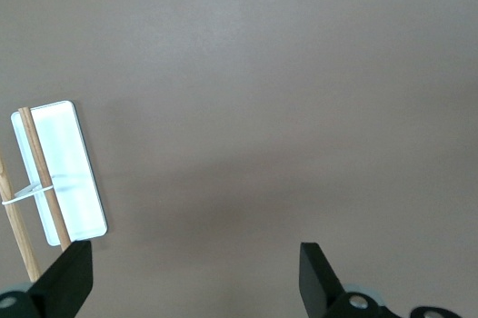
Relative to my fingers, the rack near column 43, row 178 is on my left.
